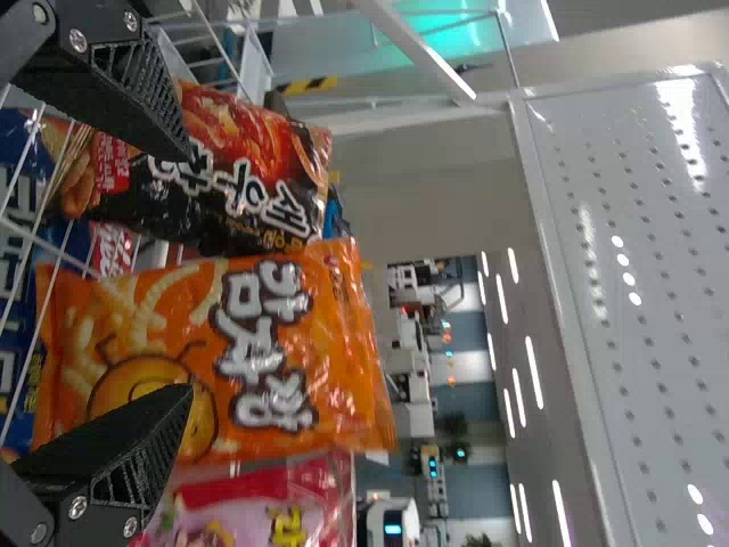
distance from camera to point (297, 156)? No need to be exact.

~401 millimetres.

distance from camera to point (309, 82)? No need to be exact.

~2242 millimetres.

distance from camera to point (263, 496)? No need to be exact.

~277 millimetres.

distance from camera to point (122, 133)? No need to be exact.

~130 millimetres.

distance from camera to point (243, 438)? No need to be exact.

~295 millimetres.

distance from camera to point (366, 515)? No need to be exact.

~3950 millimetres.

